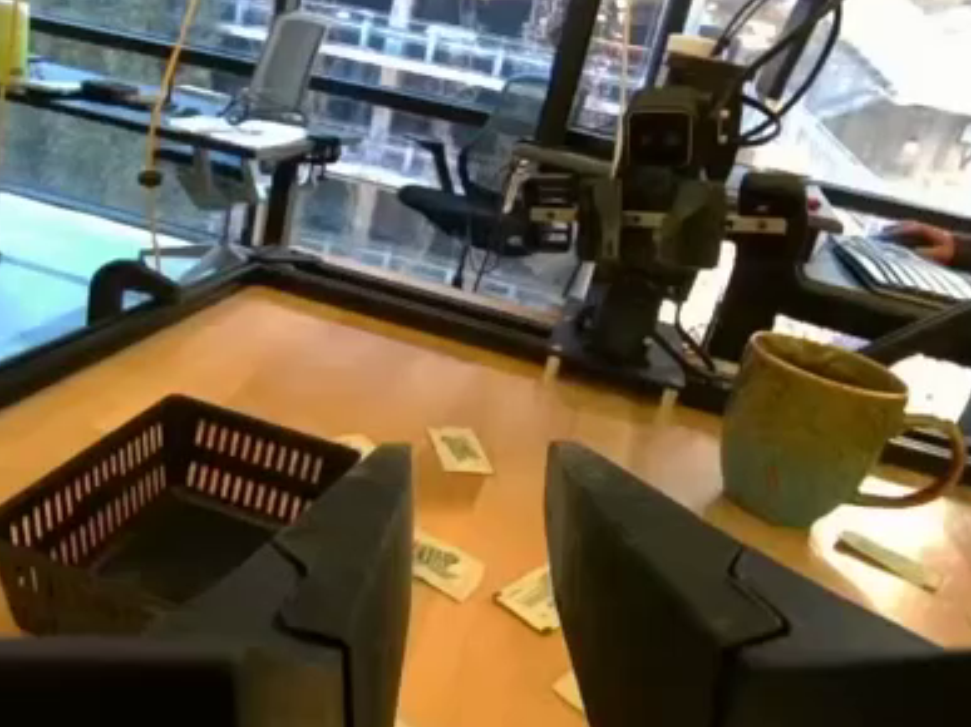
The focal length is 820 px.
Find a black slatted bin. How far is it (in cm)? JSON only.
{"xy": [166, 502], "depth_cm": 43.4}
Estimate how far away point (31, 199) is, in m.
3.726
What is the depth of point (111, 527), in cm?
39.4
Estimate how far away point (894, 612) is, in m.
0.477
